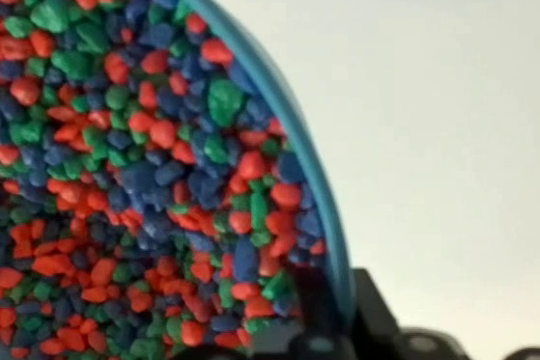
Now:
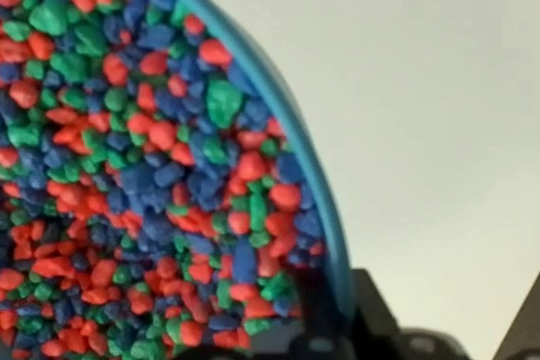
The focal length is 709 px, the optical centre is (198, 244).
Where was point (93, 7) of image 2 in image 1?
moved
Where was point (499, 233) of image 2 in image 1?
out of view
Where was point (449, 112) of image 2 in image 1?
out of view
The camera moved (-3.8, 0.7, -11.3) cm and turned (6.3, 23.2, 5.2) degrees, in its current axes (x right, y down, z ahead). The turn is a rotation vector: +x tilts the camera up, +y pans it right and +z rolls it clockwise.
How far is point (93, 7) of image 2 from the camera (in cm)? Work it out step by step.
In image 1: it moved, so can't triangulate
Estimated depth: about 17.2 cm
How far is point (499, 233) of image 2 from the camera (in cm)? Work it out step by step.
In image 1: out of view, so can't triangulate
Estimated depth: about 38.3 cm
